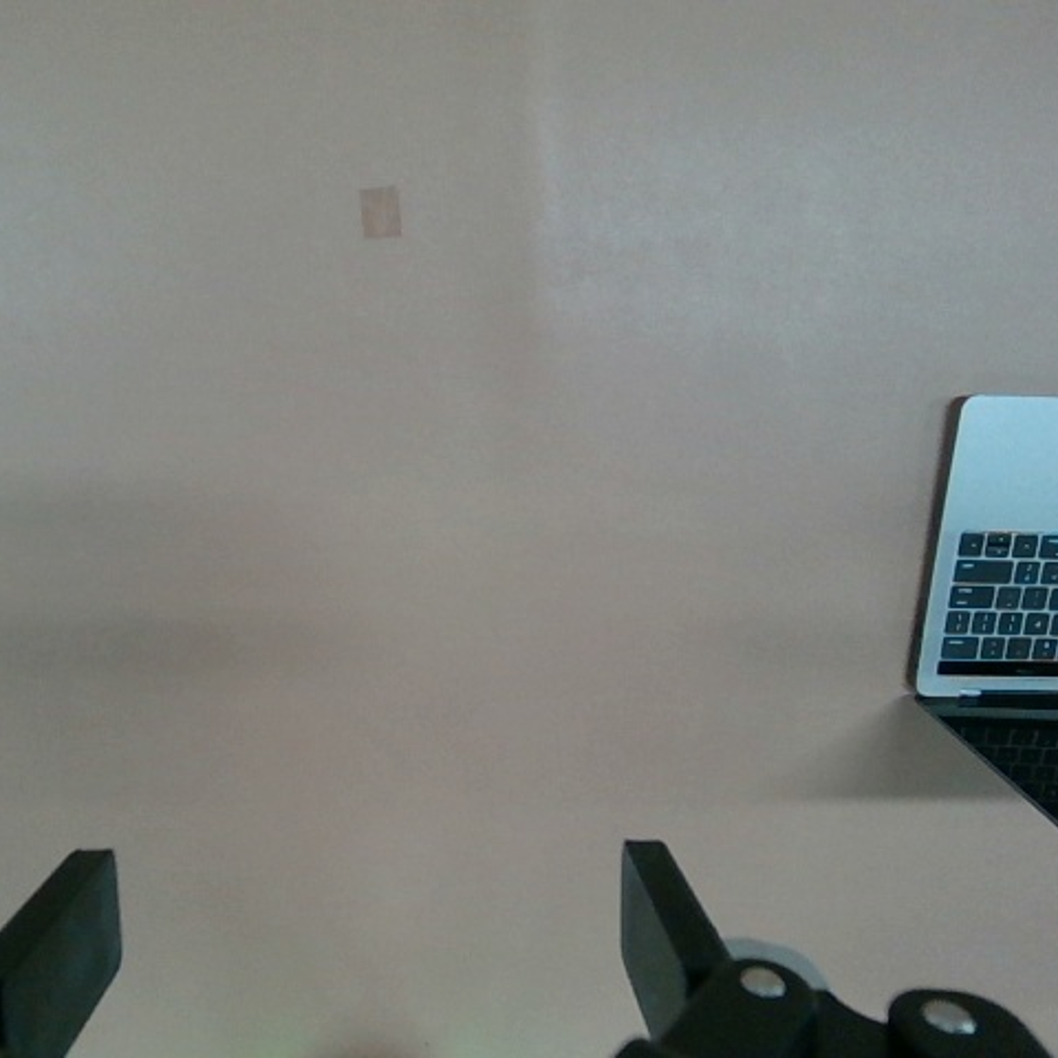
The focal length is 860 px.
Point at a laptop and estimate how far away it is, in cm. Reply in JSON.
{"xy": [1021, 640], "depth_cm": 59.2}
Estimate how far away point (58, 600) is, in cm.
57.0
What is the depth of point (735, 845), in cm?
62.4
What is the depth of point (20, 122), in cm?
50.6
